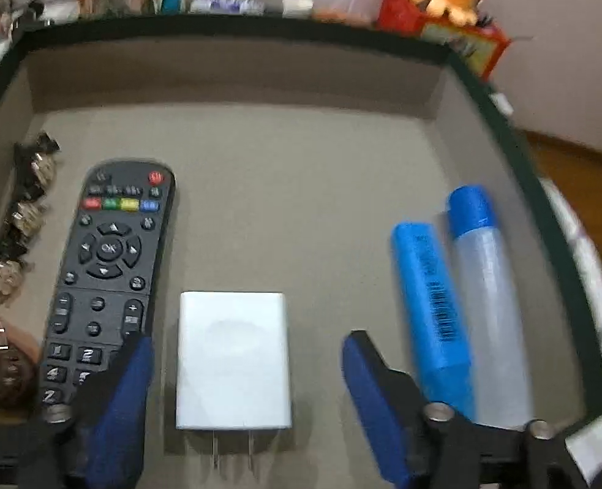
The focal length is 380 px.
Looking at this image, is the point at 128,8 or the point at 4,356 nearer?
the point at 4,356

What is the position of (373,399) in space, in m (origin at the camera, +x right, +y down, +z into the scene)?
(0.020, 0.041, 0.094)

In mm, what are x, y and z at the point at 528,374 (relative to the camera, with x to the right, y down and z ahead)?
(117, 63, 156)

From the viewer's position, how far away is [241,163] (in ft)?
0.640

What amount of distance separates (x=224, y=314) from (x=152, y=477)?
0.071 m

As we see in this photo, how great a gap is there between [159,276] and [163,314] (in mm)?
17

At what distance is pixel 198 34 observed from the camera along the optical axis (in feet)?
0.608

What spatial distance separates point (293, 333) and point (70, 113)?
0.183m

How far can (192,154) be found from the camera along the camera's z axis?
191mm

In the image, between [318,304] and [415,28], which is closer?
[318,304]

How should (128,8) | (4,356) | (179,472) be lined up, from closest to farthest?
(4,356), (179,472), (128,8)

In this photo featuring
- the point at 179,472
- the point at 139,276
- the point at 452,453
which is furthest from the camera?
the point at 139,276

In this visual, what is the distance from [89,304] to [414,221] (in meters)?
0.165

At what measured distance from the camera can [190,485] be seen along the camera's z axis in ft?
0.383

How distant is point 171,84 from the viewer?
203 mm

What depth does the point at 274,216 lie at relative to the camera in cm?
18.3

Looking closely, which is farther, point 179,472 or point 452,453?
point 179,472

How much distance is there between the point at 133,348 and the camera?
9.9cm

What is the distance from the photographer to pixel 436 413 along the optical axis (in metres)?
0.080

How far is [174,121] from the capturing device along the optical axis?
7.91 inches

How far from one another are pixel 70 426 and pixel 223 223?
122 millimetres

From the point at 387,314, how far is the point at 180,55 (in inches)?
7.07

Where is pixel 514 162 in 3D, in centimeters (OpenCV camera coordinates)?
(11.8, -4.3, 17.9)
